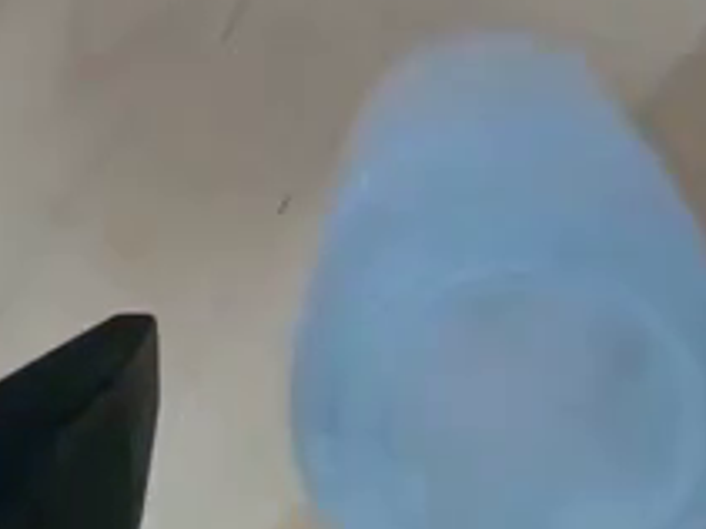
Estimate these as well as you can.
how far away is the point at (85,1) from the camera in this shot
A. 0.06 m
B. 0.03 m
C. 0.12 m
C.
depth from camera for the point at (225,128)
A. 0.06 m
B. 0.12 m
B.
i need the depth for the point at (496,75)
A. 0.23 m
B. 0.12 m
B.
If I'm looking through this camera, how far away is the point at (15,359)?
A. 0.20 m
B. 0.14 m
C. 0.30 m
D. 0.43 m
B.
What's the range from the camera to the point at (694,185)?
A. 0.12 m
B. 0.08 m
A.
